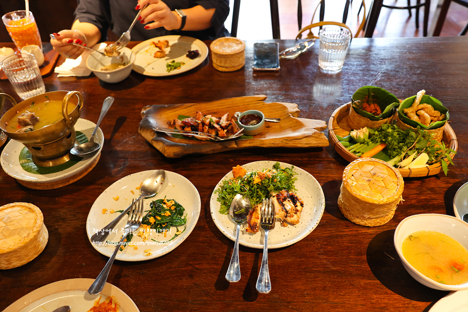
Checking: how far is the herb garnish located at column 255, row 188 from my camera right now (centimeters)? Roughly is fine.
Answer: 70 cm
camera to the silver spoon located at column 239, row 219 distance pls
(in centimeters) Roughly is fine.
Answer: 66 cm
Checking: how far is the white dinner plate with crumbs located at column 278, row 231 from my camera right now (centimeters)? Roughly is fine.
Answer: 66 cm
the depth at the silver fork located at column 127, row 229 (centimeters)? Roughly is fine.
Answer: 67 cm
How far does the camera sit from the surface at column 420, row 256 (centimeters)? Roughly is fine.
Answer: 59 cm
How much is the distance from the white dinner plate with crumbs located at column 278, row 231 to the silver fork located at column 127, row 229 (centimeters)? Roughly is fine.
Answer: 28 cm
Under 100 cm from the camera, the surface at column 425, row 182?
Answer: Yes
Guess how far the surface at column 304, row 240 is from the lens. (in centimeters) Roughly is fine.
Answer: 67 cm
